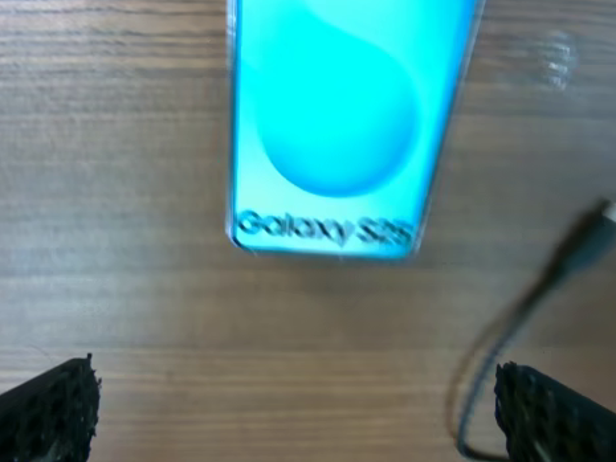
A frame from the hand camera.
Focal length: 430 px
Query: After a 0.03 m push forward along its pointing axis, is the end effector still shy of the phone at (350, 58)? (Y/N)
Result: Y
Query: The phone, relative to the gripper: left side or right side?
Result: Right
